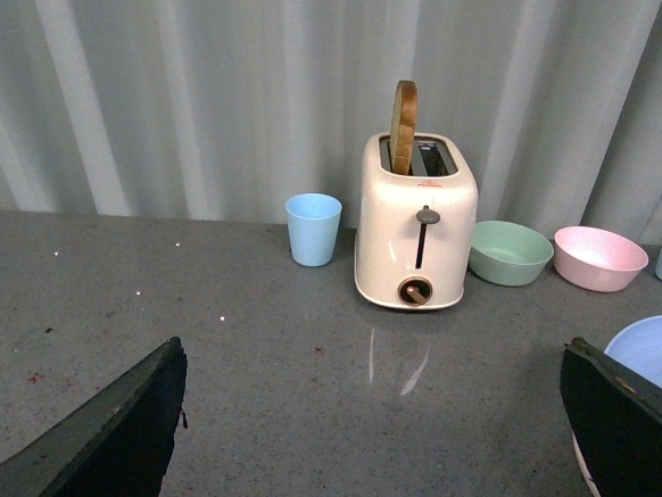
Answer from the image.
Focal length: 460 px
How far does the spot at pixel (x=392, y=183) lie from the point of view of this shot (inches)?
~19.4 inches
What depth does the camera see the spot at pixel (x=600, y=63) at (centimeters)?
~58.5 centimeters
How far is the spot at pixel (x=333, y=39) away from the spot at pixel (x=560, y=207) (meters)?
~0.421 meters
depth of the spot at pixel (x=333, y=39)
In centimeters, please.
~62.5 centimeters
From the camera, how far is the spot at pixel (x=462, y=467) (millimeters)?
~379 millimeters
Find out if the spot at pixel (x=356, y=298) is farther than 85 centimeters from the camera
No
